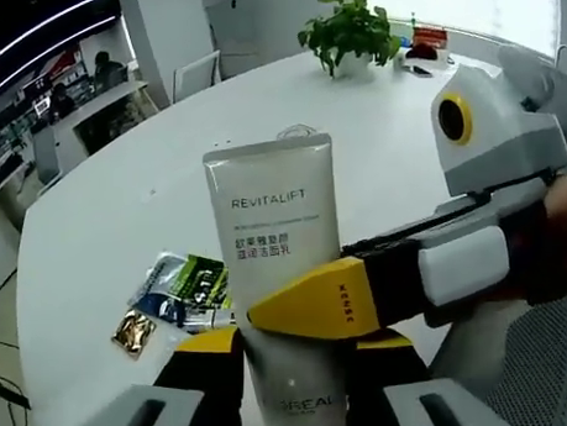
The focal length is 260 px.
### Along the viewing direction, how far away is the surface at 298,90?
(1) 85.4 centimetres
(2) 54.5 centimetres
(1)

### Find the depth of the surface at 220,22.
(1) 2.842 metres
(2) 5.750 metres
(1)

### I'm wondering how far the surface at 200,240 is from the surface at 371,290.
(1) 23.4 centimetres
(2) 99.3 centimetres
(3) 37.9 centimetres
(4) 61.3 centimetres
(3)

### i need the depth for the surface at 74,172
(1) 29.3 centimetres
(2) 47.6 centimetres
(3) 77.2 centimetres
(3)

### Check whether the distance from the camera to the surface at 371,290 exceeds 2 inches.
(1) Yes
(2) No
(1)

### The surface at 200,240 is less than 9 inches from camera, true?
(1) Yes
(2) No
(2)

